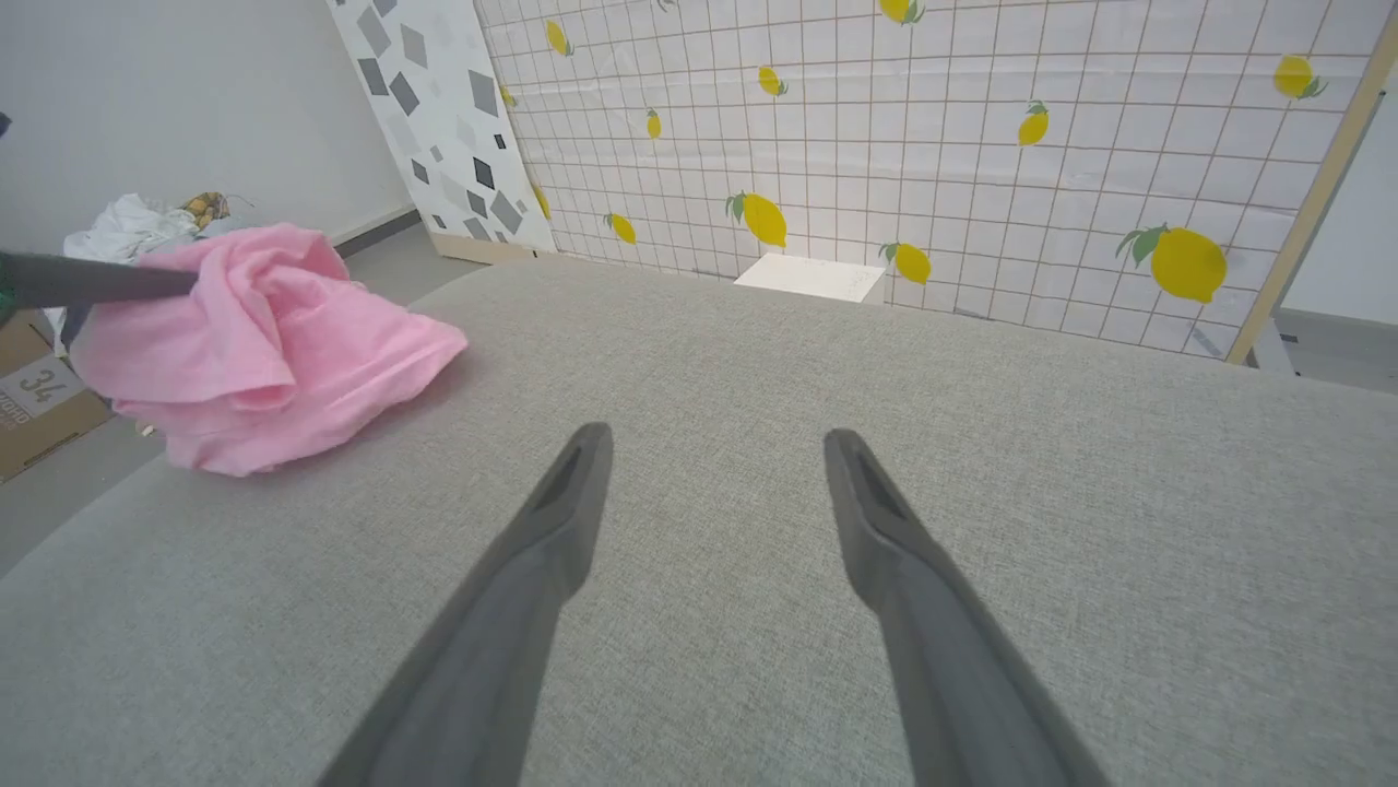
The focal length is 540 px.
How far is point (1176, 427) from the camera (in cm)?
22.6
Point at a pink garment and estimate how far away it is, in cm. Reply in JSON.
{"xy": [259, 364], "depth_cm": 25.6}
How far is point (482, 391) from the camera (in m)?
0.34
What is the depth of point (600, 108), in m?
0.92
